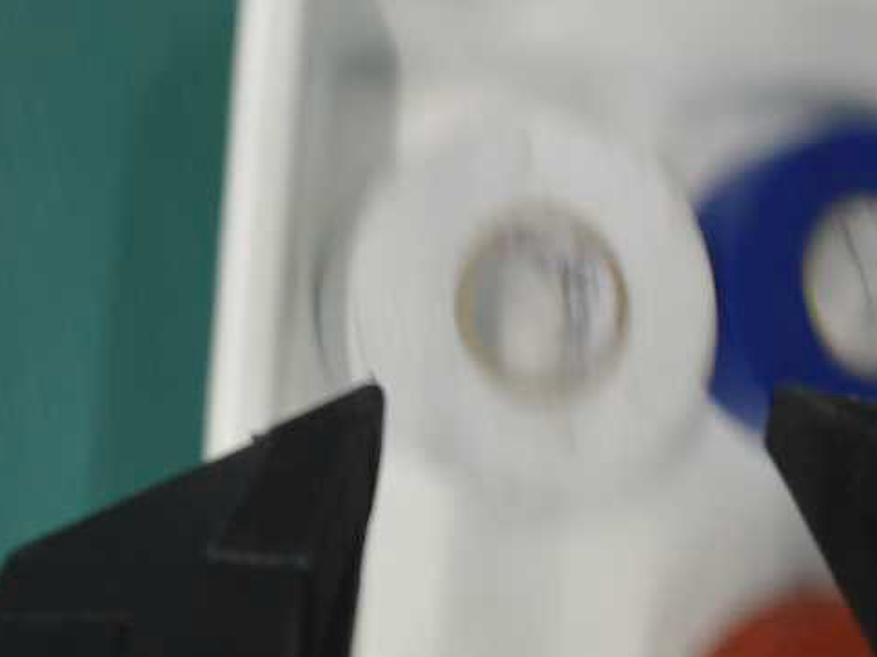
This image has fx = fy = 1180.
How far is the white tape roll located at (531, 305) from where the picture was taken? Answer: 23.0 centimeters
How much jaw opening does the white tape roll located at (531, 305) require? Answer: 7.8 centimeters
